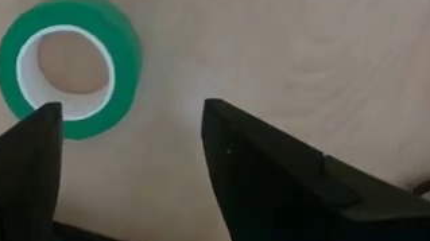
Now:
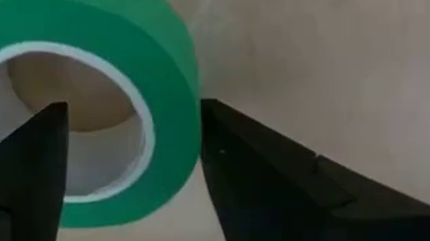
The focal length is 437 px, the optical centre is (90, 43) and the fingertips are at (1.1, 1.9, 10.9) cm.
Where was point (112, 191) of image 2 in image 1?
[79, 117]
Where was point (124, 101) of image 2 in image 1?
[105, 71]
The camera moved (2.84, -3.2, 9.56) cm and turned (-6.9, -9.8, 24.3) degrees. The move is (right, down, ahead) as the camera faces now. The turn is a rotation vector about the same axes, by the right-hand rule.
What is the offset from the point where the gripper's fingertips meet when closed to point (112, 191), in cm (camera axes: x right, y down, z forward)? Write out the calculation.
Same point in image 1: (79, 117)
Lens distortion: small
Without the rotation = (79, 117) rotated by (6.9, 9.8, -24.3) degrees = (172, 48)
Disparity in y = 48 - 191 = -143 px
Pixels from centre = 48 - 43 = 5 px
Depth = (focal length * move down - pixels from centre * move ahead) / disparity = (437 * (-3.2) - 5 * 9.56) / (-143) = (-1398.4 - 47.8) / (-143) = -1446.2 / (-143) = 10.1 cm
Right of the camera = (x - centre x) * depth / focal length = (112 - 90) * 10.1 / 437 = 0.5 cm
Down from the camera = (y - centre y) * depth / focal length = (191 - 43) * 10.1 / 437 = 3.4 cm
From the fingertips = (right, down, depth) - fingertips = (0.5, 3.4, 10.1) - (1.1, 1.9, 10.9) = (-0.6, 1.5, -0.8) cm
If I closed now, would that point be between the fingertips? maybe
